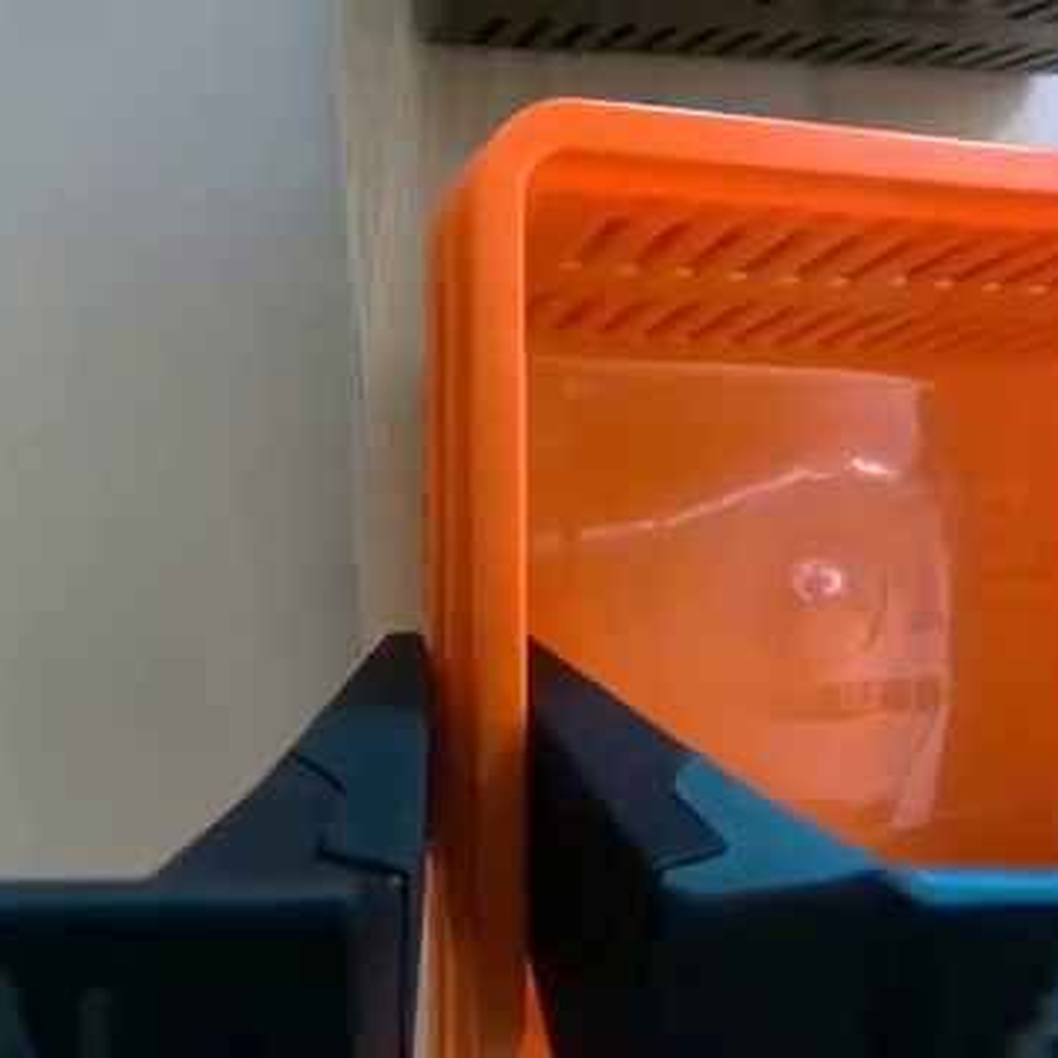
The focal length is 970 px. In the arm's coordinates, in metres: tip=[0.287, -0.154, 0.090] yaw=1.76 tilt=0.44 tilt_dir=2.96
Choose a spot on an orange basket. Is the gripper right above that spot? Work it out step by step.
Orange basket: at (880, 427)
Going straight down, the gripper lands at: (372, 645)
Gap right in the image ~ 0.079 m
Gap up in the image ~ 0.039 m
Image right, in the arm's axes = (cos(yaw), sin(yaw)) = (cos(1.76), sin(1.76)) = (-0.188, 0.982)
Image up, in the arm's axes = (-sin(yaw), cos(yaw)) = (-0.982, -0.188)
Move = gap right * image right + gap up * image up = 0.079 * (-0.188, 0.982) + 0.039 * (-0.982, -0.188) = (-0.053, 0.070) m
Target = tip + move = (0.287, -0.154) + (-0.053, 0.070) = (0.234, -0.084) m
Distance to move = sqrt((-0.053)**2 + 0.070**2) = 0.088 m
Lined up (within 0.02 m)? 0.088 >= 0.02, so no
